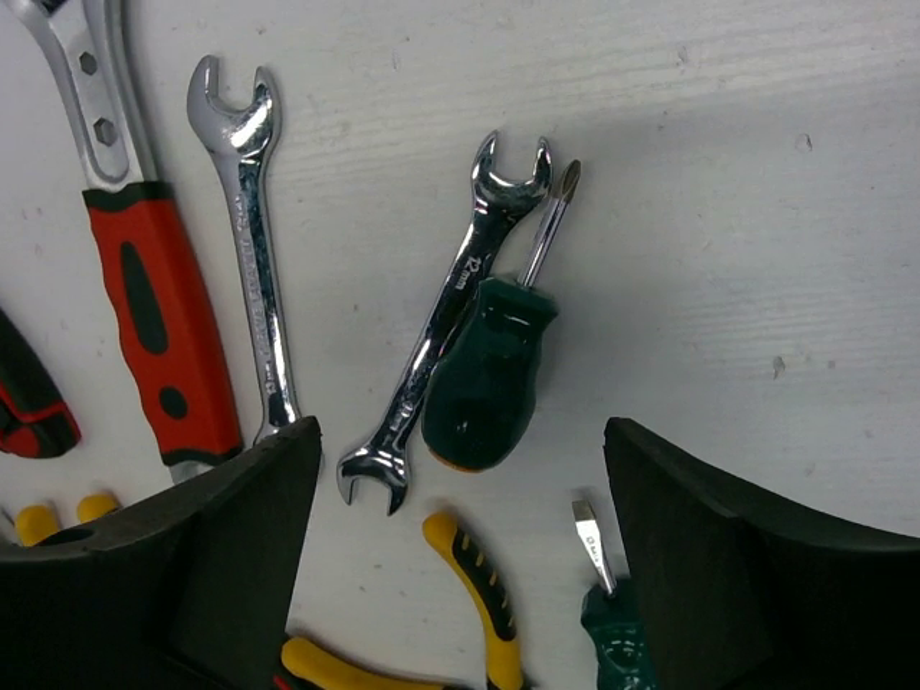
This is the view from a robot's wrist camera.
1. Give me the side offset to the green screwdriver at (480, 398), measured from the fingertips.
right: 6 mm
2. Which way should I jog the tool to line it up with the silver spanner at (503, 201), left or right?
right
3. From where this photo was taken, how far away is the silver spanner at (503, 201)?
172 mm
